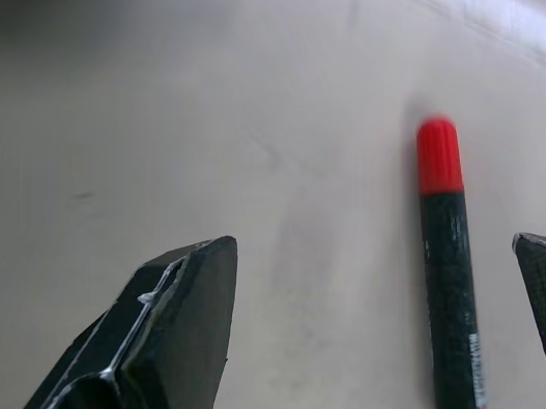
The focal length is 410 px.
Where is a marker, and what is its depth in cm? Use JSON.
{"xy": [453, 282], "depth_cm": 14.8}
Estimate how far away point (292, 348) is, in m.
0.135
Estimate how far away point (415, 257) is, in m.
0.156
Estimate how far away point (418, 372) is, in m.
0.145
